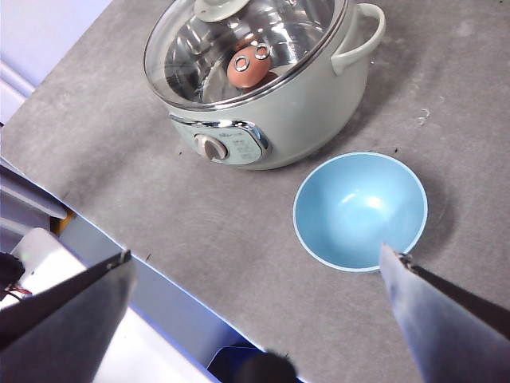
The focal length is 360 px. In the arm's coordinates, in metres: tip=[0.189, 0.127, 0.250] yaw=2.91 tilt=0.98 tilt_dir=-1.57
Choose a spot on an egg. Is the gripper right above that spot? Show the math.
Egg: at (247, 69)
Where the gripper would land: (347, 357)
Error right in the picture ≈ -0.068 m
Error up in the picture ≈ 0.307 m
Picture right, in the arm's axes = (cos(yaw), sin(yaw)) = (cos(2.91), sin(2.91)) = (-0.973, 0.230)
Picture up, in the arm's axes = (-sin(yaw), cos(yaw)) = (-0.230, -0.973)
Move = error right * picture right + error up * picture up = -0.068 * (-0.973, 0.230) + 0.307 * (-0.230, -0.973) = (-0.004, -0.314) m
Target = tip + move = (0.189, 0.127) + (-0.004, -0.314) = (0.185, -0.187) m
Distance to move = sqrt((-0.004)^2 + (-0.314)^2) = 0.314 m
Lined up (within 0.02 m)? 0.314 >= 0.02, so no
